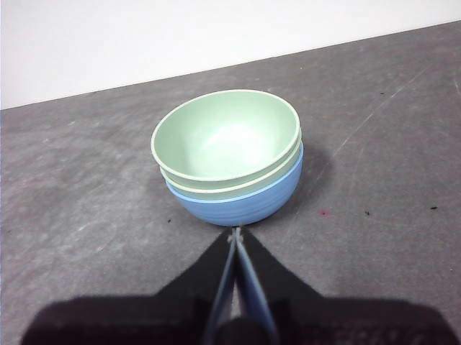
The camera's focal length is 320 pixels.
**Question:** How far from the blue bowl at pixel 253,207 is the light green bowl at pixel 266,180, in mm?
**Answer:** 28 mm

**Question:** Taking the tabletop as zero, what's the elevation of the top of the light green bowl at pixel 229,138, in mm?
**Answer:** 93 mm

